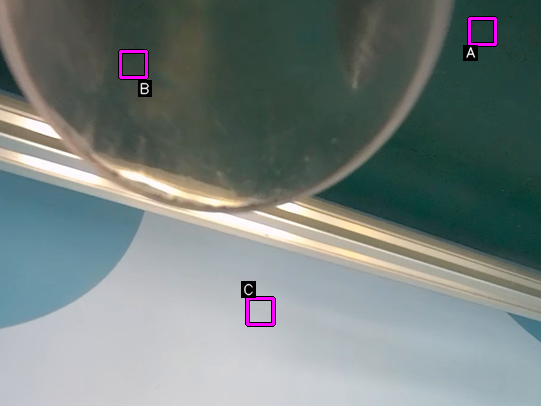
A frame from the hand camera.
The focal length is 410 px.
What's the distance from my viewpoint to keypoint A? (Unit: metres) around 0.309 metres
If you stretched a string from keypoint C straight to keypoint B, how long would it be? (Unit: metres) around 0.254 metres
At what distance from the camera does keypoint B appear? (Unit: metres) around 0.098 metres
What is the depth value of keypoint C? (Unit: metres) around 0.324 metres
